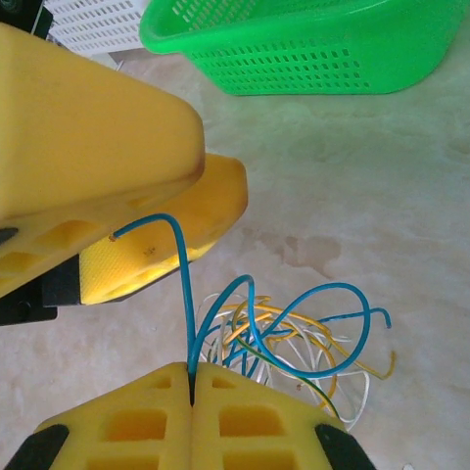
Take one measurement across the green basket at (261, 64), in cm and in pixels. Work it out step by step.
Real size ~ 21.7 cm
Edges: (147, 47), (447, 47)
Apparent size = 447 - 147 = 300 px
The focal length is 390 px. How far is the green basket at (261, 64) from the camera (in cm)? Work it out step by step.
Distance from the camera = focal length * real size / apparent size = 390 * 21.7 / 300 = 28.2 cm
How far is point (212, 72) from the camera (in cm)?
33.8
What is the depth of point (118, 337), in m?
0.306
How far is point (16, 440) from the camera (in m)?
0.311
